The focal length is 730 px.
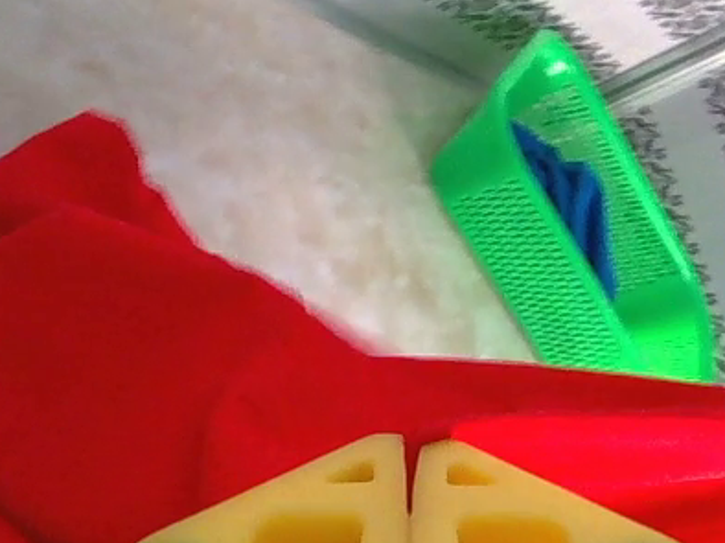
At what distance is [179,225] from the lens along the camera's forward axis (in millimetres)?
365

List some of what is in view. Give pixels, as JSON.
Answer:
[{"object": "basket", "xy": [571, 234]}]

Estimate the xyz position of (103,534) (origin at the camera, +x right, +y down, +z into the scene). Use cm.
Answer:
(-7.0, 7.1, 20.5)

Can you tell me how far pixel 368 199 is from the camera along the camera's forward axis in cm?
53.5

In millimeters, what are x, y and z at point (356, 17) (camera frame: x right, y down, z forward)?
(-6, -224, 626)

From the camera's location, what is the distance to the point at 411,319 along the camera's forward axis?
0.530 metres

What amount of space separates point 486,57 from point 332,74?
26.5 centimetres

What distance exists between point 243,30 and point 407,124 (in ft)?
0.578

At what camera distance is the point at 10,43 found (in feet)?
1.159

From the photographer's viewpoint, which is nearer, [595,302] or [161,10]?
[161,10]

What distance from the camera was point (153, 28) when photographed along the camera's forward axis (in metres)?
0.427

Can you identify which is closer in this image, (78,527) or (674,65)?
(78,527)

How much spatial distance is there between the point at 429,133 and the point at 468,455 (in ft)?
1.871

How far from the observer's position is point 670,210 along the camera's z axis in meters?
0.824

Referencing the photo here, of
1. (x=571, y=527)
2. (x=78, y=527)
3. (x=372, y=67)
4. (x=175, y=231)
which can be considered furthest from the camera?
(x=372, y=67)

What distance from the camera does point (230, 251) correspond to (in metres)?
0.421

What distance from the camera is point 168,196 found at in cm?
39.9

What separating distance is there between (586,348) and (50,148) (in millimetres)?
445
